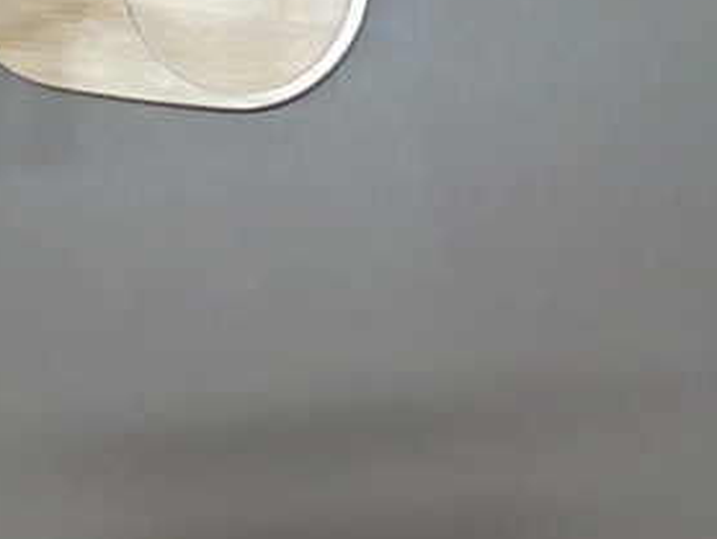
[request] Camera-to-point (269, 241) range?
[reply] 0.55m.
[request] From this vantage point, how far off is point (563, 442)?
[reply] 0.56m.
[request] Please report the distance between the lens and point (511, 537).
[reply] 0.57m.
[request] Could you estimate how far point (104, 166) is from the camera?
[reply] 0.55m.
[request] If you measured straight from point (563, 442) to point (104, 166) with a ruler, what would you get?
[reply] 0.30m.
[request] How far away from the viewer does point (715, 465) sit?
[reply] 0.56m.
